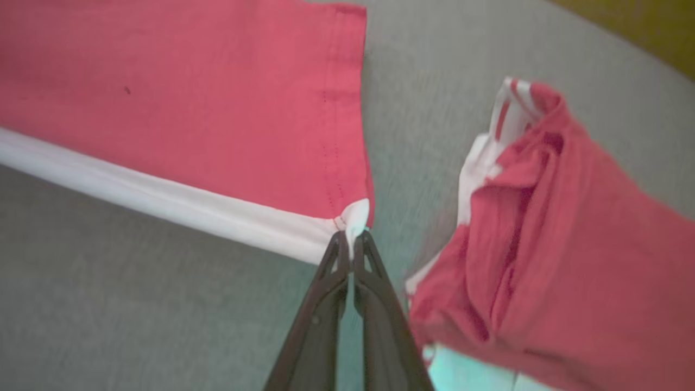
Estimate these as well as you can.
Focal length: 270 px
1. Let me know the depth of the surface at (534, 57).
[A] 19.5 cm
[B] 10.2 cm
[A] 19.5 cm
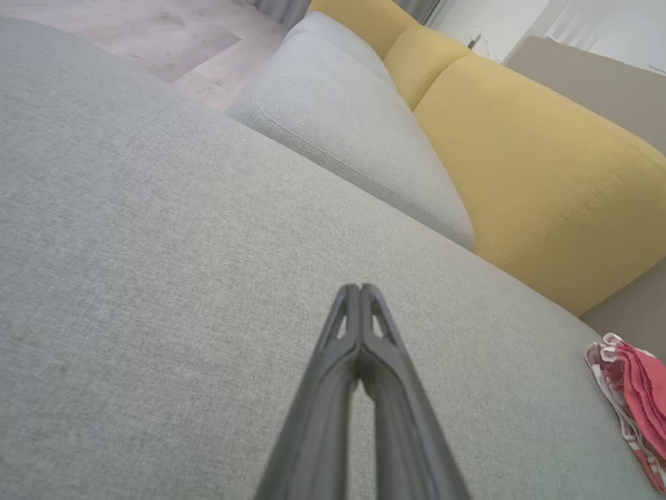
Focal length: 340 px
2. Let me know the depth of the surface at (300, 167).
[A] 68.0 cm
[B] 39.5 cm
[B] 39.5 cm
